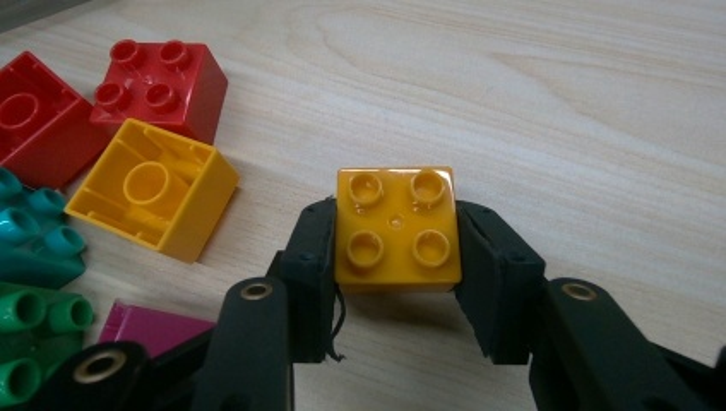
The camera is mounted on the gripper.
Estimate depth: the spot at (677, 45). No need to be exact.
0.14 metres
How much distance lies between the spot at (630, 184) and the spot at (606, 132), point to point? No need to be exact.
0.02 metres
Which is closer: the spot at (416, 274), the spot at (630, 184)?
the spot at (416, 274)
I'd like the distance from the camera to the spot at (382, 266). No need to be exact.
0.08 metres
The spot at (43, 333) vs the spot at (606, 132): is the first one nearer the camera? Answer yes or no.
yes
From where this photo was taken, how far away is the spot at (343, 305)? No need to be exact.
0.11 metres
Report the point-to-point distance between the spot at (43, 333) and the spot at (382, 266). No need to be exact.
0.09 metres
